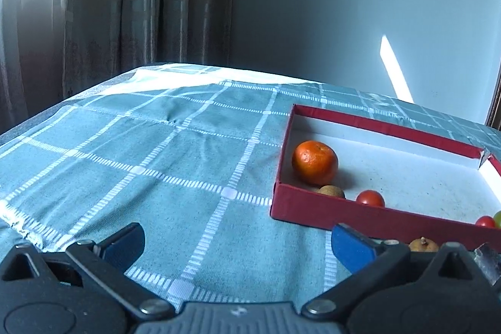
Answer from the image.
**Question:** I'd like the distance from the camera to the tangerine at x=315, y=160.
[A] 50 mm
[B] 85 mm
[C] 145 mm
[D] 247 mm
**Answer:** D

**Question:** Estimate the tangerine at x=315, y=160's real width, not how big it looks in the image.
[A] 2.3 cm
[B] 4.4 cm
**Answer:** B

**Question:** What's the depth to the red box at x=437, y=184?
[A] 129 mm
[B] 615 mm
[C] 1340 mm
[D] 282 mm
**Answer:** D

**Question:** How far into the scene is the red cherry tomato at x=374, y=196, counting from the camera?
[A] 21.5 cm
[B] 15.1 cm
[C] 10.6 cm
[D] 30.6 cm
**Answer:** A

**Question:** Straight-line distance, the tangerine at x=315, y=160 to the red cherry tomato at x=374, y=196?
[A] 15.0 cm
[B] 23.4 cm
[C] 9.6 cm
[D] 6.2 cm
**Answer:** D

